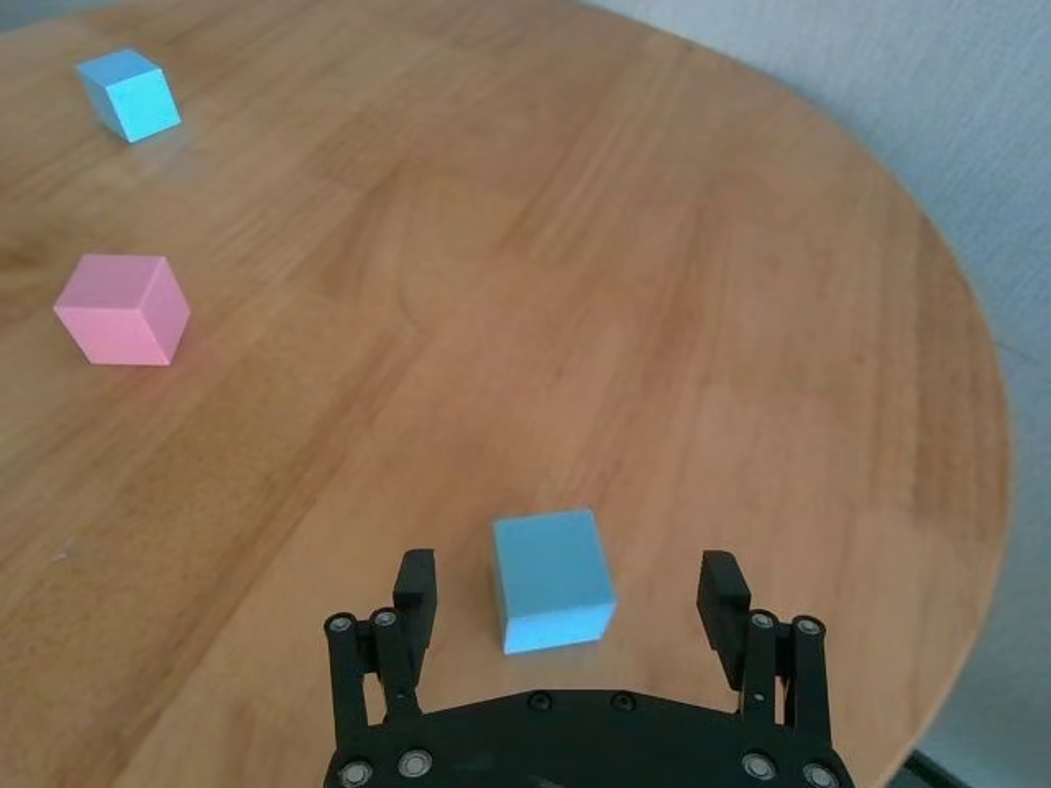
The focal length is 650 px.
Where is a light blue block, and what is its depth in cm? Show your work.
Position in the image: (554, 578)
Edge pixels: (548, 512), (561, 646)
Size in the image = sqrt((561 - 548)^2 + (646 - 512)^2) = 135 px
Real size: about 4.0 cm
Distance from the camera = focal length * real size / size in the image = 650 * 4.0 / 135 = 19.3 cm
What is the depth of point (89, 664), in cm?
18.5
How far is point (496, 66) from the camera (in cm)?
42.1
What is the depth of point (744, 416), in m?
0.258
